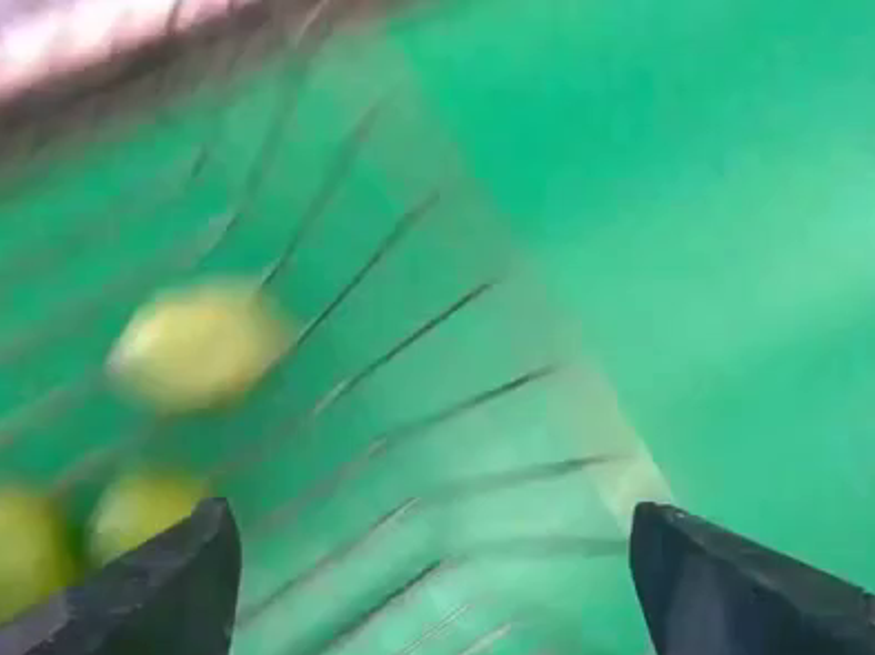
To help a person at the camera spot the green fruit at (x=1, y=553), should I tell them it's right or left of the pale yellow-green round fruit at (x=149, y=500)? left
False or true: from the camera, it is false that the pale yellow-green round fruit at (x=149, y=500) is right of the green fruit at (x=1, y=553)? false
